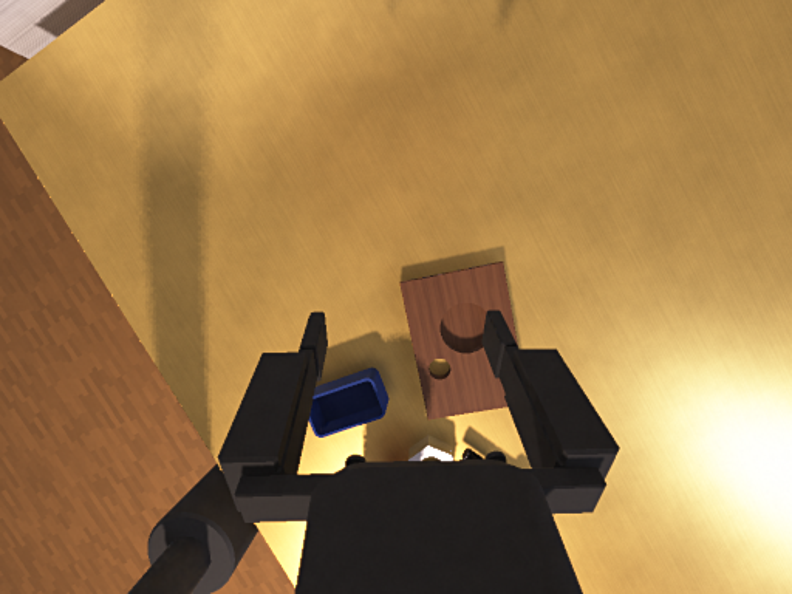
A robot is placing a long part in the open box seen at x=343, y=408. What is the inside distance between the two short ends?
6.2 cm.

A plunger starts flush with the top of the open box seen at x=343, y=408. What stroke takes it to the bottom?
2.7 cm.

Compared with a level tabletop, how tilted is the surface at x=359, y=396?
0°.

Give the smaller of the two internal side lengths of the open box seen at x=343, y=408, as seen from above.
3.3 cm.

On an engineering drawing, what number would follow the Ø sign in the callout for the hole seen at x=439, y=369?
1.9 cm.

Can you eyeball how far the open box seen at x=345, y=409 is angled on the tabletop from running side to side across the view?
21°.

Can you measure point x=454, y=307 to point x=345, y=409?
13.9 cm.

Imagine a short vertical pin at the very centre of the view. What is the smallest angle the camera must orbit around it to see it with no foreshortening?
82°.

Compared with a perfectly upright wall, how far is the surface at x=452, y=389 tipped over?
90°.

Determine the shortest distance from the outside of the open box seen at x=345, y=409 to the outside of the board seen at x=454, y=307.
3.3 cm.

